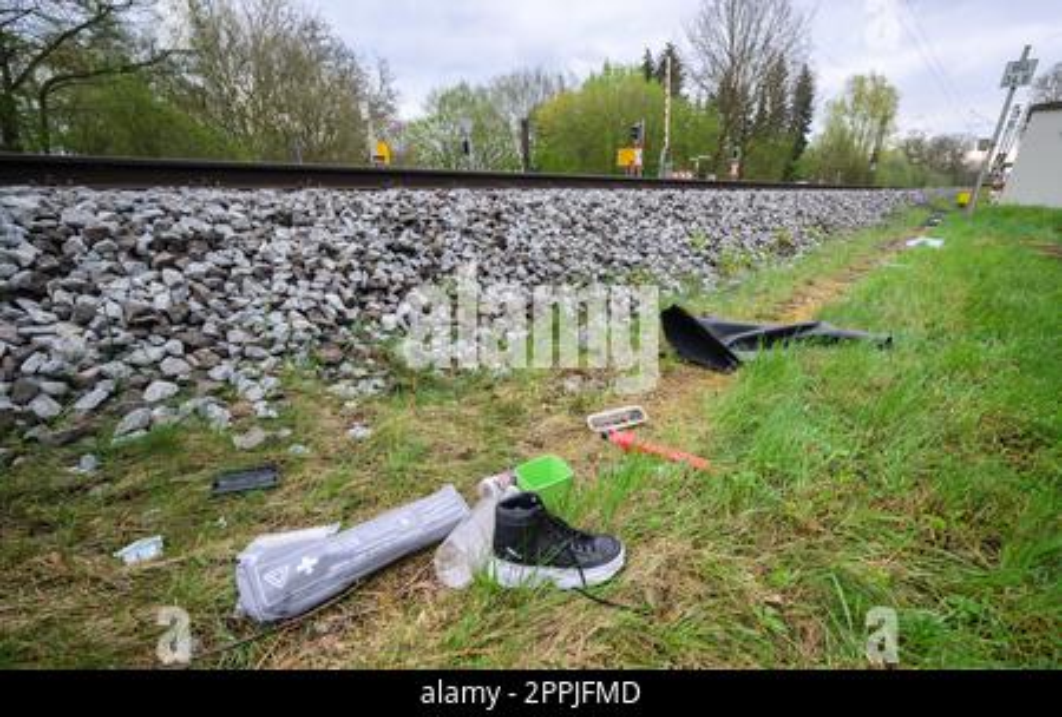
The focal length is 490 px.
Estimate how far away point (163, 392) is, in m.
2.358
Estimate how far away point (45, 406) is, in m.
2.168
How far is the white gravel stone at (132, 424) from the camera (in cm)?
220.3
